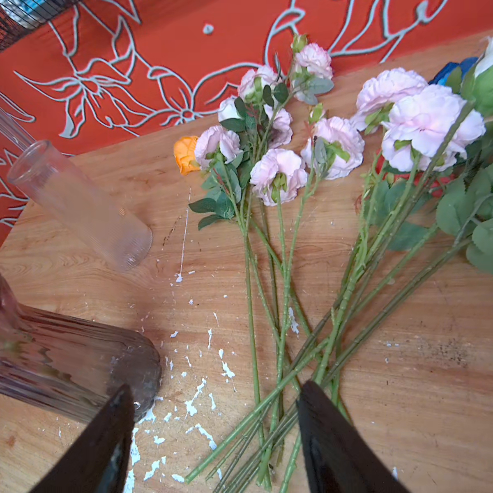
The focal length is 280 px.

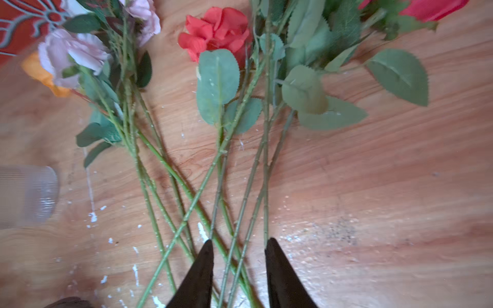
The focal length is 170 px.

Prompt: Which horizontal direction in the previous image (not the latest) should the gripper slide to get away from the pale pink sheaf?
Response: left

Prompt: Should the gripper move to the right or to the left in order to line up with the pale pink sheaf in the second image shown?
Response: left

